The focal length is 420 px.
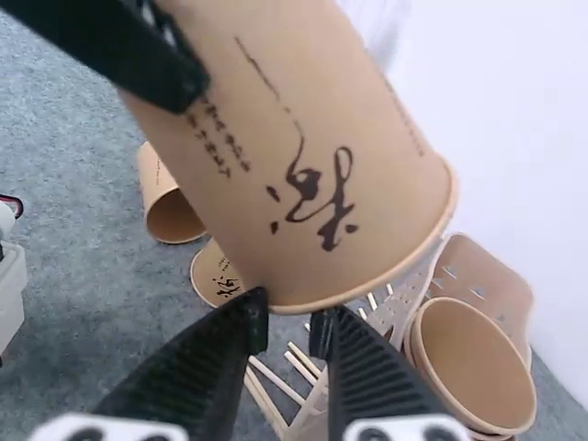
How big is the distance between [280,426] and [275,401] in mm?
19

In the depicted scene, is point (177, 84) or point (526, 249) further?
point (526, 249)

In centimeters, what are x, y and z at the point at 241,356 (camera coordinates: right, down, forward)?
(-1.2, 3.5, 10.6)

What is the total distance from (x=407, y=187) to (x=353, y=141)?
22mm

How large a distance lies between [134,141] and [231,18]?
0.421 m

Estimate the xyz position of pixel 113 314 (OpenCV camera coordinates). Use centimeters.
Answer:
(-14.3, 7.7, 33.9)

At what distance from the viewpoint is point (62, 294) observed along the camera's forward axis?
334 millimetres

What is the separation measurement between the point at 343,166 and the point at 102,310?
29.6 cm

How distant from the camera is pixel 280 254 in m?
0.121

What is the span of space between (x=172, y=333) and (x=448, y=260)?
0.235 meters

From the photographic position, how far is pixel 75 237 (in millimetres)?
372

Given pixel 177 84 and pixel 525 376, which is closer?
pixel 177 84

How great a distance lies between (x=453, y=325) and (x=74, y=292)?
0.286 m

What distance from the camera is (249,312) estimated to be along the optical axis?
0.117 m

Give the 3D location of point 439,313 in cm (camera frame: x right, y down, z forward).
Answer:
(9.3, 5.9, 26.2)

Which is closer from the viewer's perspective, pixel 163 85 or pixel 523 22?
pixel 163 85

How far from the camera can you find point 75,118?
1.526ft

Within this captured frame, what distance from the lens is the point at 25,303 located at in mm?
317

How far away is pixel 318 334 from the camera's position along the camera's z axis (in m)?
0.121

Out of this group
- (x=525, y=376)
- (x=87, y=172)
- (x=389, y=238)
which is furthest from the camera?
(x=87, y=172)

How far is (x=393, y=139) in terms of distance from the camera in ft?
0.370

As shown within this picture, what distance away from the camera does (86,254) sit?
0.366 metres

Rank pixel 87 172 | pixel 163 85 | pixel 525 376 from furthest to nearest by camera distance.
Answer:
1. pixel 87 172
2. pixel 525 376
3. pixel 163 85
